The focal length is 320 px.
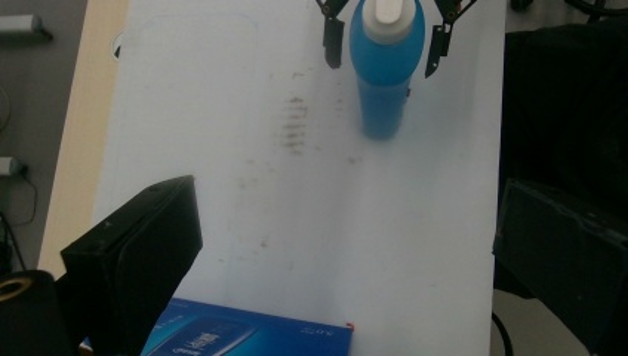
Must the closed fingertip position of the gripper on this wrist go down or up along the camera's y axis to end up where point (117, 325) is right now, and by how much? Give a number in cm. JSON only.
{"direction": "down", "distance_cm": 2.2}

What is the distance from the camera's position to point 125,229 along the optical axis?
67 mm

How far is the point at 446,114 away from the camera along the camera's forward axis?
0.369m

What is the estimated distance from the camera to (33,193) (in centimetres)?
121.8

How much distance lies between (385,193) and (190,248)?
303 mm

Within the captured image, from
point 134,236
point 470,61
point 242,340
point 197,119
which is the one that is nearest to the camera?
point 134,236

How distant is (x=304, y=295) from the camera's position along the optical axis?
1.214ft

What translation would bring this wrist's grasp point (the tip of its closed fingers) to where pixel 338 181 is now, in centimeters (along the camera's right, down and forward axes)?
(1.9, -0.3, 26.7)

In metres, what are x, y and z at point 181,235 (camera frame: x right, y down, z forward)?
(-0.035, 0.015, 0.085)

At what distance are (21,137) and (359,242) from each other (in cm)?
151.7

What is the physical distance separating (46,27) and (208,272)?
1.515 meters

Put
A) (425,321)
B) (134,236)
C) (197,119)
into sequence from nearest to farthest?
(134,236) → (425,321) → (197,119)

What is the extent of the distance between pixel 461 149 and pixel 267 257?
10.10 inches

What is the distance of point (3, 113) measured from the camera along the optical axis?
4.218 feet

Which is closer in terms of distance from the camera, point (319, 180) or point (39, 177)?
point (319, 180)

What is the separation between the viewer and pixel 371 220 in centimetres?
36.8

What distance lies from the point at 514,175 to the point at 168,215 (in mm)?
560

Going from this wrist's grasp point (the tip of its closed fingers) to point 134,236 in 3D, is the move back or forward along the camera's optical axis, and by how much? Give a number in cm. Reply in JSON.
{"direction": "back", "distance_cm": 4.7}

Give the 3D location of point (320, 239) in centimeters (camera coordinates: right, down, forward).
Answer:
(0.7, 7.1, 37.5)

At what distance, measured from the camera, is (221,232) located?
0.397 meters

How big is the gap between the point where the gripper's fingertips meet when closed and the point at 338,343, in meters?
0.261

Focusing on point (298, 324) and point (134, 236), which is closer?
point (134, 236)

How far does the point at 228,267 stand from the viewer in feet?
1.279

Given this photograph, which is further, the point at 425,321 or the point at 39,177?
the point at 39,177

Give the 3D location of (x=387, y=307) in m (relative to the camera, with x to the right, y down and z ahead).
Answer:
(0.080, 0.143, 0.354)

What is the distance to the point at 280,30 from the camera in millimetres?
417

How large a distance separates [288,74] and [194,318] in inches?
11.90
